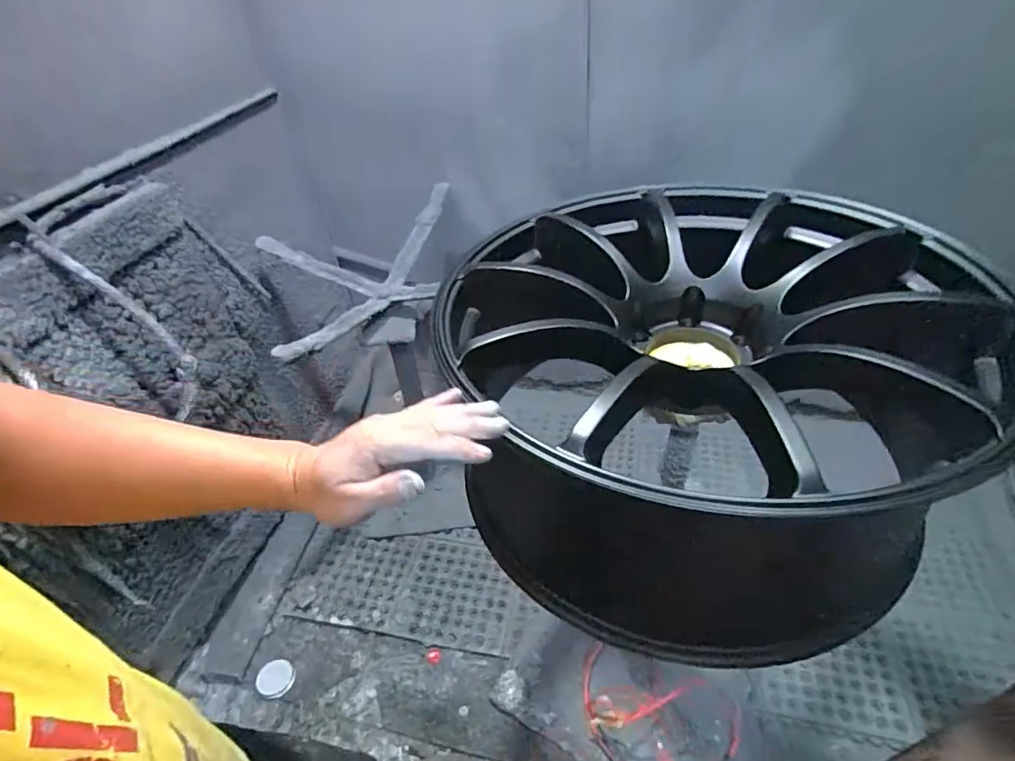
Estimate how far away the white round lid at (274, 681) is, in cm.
131.9
